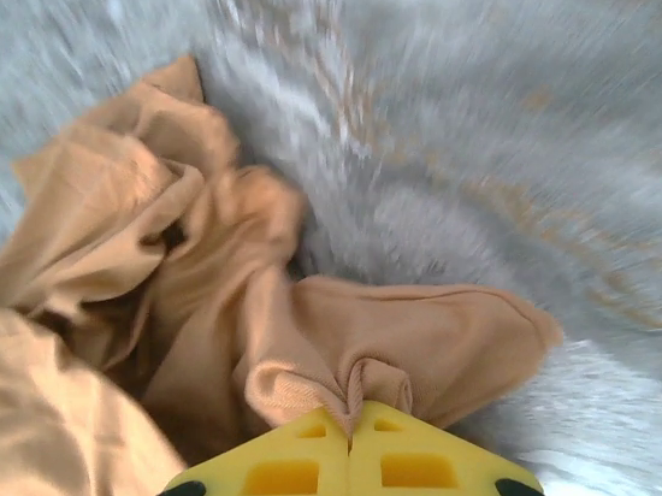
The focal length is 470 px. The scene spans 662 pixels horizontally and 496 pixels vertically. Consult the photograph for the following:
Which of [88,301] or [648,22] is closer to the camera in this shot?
[648,22]

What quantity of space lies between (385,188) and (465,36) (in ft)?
0.237

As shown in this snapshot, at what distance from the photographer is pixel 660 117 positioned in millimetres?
161

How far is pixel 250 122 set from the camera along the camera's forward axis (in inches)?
10.18

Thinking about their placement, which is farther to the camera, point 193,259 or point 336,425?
point 193,259

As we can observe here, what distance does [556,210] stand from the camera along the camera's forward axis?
7.10 inches

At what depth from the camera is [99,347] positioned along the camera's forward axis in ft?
0.720

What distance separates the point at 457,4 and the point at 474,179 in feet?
0.244

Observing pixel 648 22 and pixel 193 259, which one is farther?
pixel 193 259

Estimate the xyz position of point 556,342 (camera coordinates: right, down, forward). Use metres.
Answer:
(0.089, 0.037, 0.183)

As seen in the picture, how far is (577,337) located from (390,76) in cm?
13.7

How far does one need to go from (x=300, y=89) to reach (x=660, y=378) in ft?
0.658

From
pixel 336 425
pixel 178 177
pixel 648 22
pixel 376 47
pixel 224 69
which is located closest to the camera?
pixel 336 425

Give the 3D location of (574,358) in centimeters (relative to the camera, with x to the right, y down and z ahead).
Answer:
(9.5, 4.3, 18.0)

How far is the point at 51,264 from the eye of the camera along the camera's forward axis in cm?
22.8

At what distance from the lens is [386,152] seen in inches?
8.54

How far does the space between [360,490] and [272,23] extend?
241 millimetres

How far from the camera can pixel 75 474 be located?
18.0 centimetres

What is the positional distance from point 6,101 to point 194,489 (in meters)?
0.446

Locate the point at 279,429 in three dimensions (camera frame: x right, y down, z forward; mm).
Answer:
(-9, 31, 80)

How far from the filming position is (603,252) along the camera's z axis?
0.172 meters

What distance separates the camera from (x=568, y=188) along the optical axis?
17.8 centimetres

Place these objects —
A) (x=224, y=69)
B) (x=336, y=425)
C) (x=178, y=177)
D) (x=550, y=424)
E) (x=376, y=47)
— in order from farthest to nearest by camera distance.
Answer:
(x=224, y=69) > (x=178, y=177) > (x=376, y=47) > (x=550, y=424) > (x=336, y=425)
